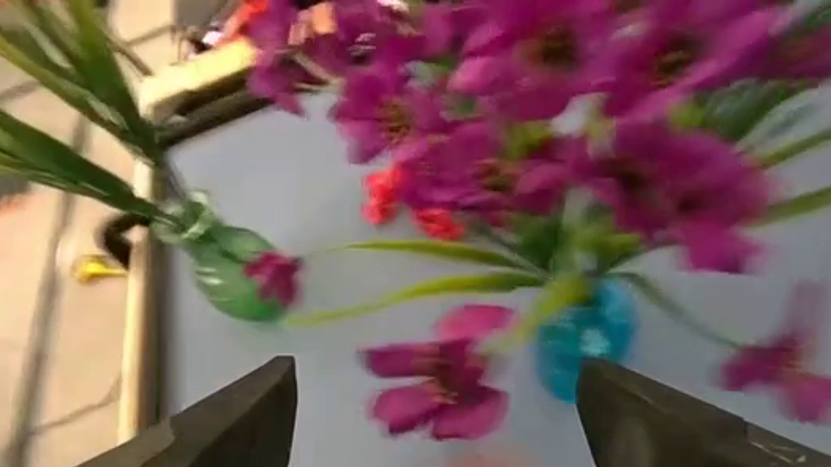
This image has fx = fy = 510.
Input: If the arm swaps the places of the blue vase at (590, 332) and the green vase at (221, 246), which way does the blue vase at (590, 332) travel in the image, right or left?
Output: left
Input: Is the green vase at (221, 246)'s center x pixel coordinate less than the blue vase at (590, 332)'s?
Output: yes
